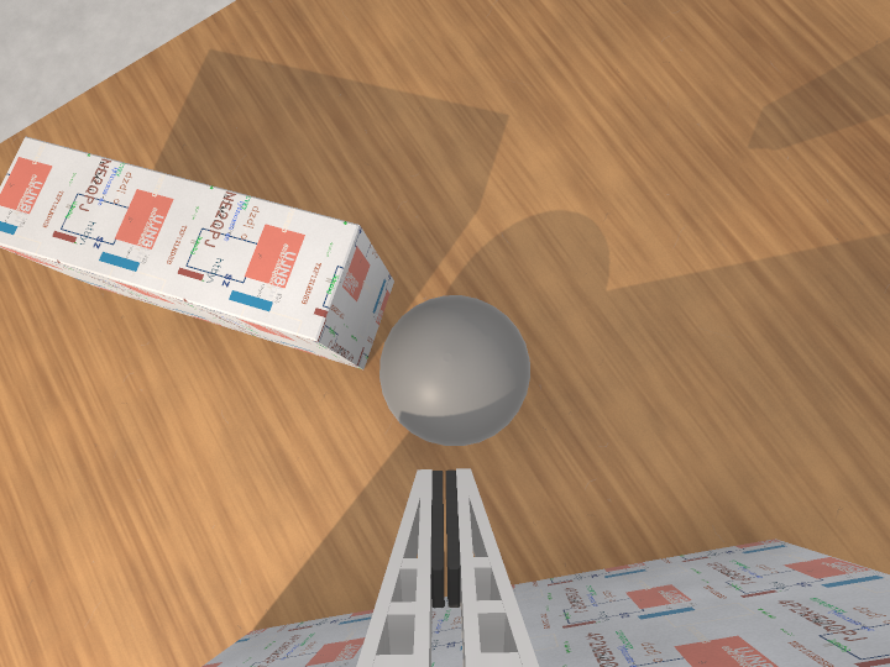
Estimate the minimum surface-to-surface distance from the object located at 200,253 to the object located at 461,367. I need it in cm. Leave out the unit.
1.6
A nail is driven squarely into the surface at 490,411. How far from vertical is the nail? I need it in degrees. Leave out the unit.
51
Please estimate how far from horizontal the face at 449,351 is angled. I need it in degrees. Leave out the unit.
7
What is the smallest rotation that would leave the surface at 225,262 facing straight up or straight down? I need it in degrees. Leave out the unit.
0
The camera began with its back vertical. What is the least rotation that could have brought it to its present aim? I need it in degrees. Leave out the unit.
76
